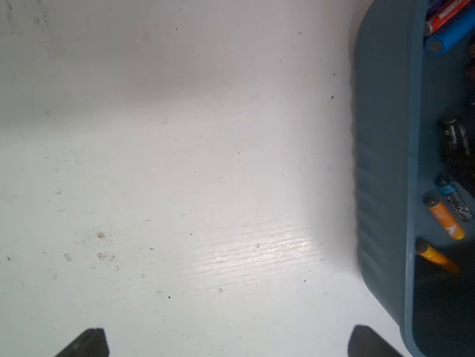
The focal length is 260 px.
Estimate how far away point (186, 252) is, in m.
0.194
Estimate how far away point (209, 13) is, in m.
0.155
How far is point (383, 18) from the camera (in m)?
0.135
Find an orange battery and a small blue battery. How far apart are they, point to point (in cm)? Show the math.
Orange battery: at (437, 208), depth ≈ 20.9 cm
Small blue battery: at (445, 37), depth ≈ 16.6 cm
Gap in the image plane ≈ 10.8 cm
Depth gap = 20.9 - 16.6 = 4.3 cm
Distance = sqrt(gap in the image plane^2 + depth gap^2) = sqrt(10.8^2 + 4.3^2) = 11.6 cm
